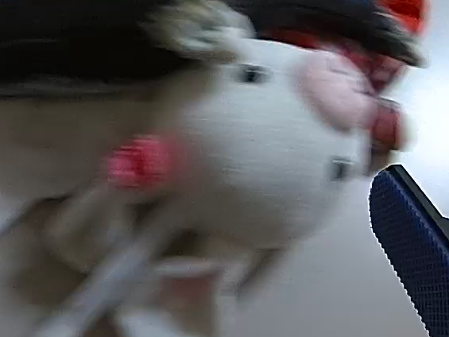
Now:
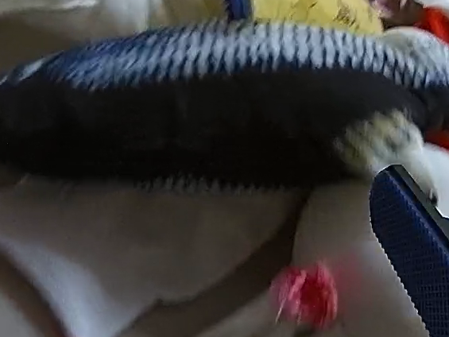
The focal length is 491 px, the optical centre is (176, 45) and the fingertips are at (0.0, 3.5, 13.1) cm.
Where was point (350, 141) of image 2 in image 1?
[153, 21]
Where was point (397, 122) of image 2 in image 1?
[209, 6]
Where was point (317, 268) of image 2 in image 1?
[148, 143]
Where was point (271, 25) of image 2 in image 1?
out of view
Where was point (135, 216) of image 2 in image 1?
[27, 125]
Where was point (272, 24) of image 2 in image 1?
out of view
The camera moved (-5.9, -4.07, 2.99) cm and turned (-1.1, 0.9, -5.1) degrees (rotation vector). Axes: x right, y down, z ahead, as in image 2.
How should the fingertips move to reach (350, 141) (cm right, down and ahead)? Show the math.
Match in image 1: (153, 21)
Lens distortion: noticeable, but triangulation still works here
Corrected for the turn = (153, 21) rotated by (1.1, -0.9, 5.1) degrees = (148, 9)
Disparity in x = 148 - 350 = -202 px
Pixels from centre = 148 - 176 = -28 px
Depth = (focal length * move right - pixels from centre * move ahead) / disparity = (491 * (-5.9) - (-28) * 2.99) / (-202) = (-2896.9 - (-83.72)) / (-202) = -2813.18 / (-202) = 13.9 cm
Right of the camera ≈ 5.3 cm
Down from the camera ≈ 2.9 cm
From the fingertips = (right, down, depth) - fingertips = (5.3, 2.9, 13.9) - (0.0, 3.5, 13.1) = (5.3, -0.6, 0.8) cm
Would closing now pinch that exact spot? no
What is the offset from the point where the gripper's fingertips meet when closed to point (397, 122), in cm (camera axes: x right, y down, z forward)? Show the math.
Match in image 1: (209, 6)
Lens distortion: too large to triangulate
Depth ≈ 14.2 cm
Right of the camera ≈ 7.0 cm
Down from the camera ≈ 2.4 cm
From the fingertips = (right, down, depth) - fingertips = (7.0, 2.4, 14.2) - (0.0, 3.5, 13.1) = (7.0, -1.1, 1.1) cm
Would closing now pinch that exact spot? no
